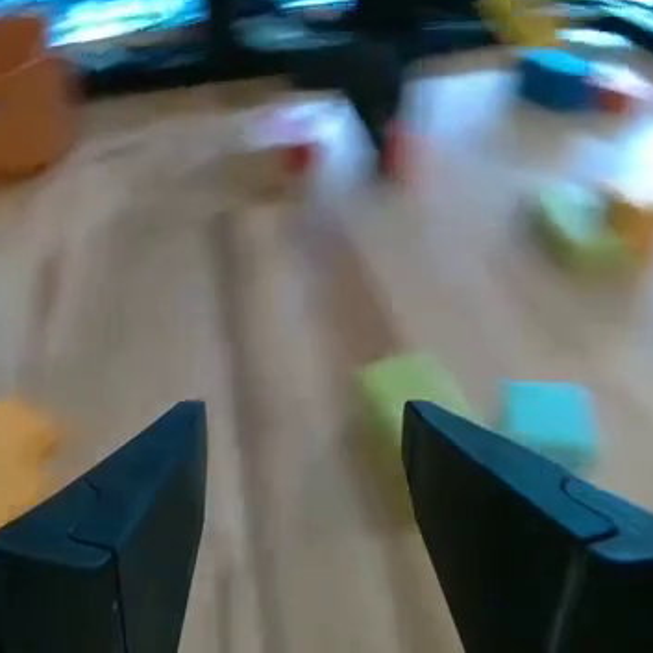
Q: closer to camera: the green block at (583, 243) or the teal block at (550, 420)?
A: the teal block
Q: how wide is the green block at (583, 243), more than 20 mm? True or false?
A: true
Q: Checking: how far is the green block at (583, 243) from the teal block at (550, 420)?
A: 141 mm
